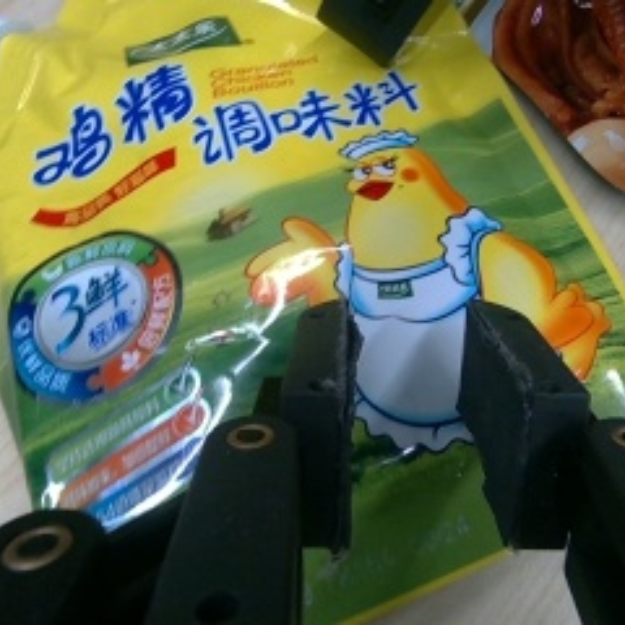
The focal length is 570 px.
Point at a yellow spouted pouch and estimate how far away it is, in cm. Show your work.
Location: (220, 175)
Endpoints: (12, 421), (537, 145)
Span in pixels = sqrt((537 - 12)^2 + (421 - 145)^2) = 593 px
Real span: about 13.5 cm
Depth = focal length * real span / span in pixels = 570 * 13.5 / 593 = 13.0 cm
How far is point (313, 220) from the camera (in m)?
0.125
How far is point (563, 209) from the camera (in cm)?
13.1
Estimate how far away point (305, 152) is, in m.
0.135
